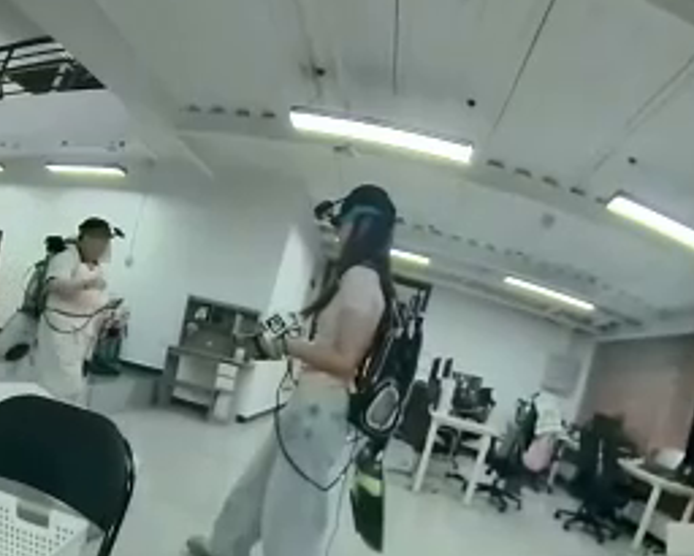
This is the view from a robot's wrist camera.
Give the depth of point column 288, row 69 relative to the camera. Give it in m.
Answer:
2.983 meters
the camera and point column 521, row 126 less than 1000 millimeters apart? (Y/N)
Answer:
N
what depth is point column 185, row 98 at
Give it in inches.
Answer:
141.7 inches
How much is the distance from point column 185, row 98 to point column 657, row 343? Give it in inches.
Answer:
237.5 inches
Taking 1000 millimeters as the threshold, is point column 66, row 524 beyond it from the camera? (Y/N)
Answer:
N
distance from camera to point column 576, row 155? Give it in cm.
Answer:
289.7 centimeters
